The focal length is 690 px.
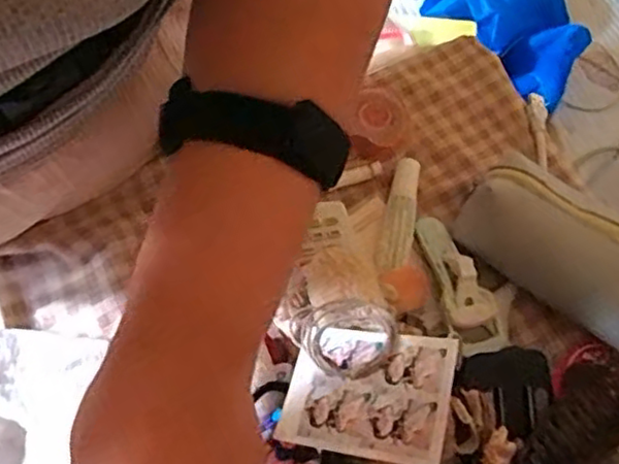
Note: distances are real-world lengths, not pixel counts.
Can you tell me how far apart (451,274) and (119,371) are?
24.2cm

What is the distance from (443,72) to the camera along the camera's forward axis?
54.2 centimetres

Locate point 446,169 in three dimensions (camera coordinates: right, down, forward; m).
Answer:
(0.103, -0.047, 0.510)

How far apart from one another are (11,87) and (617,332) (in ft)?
1.245

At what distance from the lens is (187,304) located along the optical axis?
10.27 inches

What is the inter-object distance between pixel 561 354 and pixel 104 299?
0.994 ft

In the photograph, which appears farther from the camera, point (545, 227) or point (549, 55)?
point (549, 55)

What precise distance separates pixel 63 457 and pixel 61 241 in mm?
126

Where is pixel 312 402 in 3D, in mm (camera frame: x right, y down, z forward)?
(2, 88, 368)

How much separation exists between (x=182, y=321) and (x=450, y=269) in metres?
0.235

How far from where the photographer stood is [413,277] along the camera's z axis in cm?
46.9

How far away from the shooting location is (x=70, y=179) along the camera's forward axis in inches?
14.98

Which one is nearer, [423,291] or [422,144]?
[423,291]

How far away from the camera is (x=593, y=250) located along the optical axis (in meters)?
0.427

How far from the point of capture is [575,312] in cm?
45.4

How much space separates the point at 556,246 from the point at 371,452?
0.190 meters

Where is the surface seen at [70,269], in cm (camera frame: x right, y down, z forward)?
(-15.2, 2.3, 45.7)

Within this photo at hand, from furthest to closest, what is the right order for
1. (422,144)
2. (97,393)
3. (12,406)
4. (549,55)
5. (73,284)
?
(549,55), (422,144), (73,284), (12,406), (97,393)

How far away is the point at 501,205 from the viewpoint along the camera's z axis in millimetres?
443

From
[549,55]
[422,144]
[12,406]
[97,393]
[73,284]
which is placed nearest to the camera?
[97,393]

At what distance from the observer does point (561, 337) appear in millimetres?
464

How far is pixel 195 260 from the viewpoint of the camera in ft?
0.848

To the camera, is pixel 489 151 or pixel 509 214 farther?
pixel 489 151
